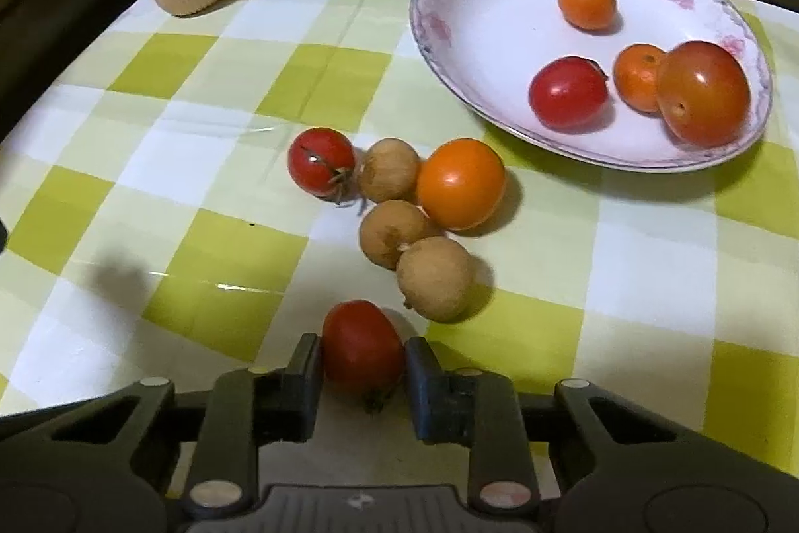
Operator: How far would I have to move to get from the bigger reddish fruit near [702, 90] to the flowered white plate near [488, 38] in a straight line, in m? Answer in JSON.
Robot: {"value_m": 0.113}
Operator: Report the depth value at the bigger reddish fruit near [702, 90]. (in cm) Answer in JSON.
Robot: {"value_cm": 14.5}
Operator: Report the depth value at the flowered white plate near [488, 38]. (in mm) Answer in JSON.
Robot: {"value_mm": 228}
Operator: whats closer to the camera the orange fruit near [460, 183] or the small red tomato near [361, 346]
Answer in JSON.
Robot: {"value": "small red tomato"}
